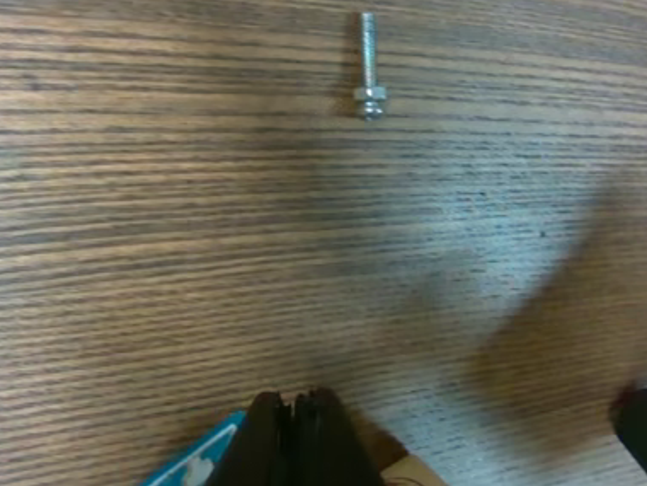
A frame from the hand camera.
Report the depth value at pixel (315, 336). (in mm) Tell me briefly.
132 millimeters, roughly.
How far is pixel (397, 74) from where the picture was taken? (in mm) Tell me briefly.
Roughly 127 millimeters from the viewpoint.
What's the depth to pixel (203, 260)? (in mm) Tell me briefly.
Estimated at 117 millimeters.
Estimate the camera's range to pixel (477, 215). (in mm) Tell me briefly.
About 145 millimeters.
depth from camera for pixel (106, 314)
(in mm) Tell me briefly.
110 millimeters, roughly.
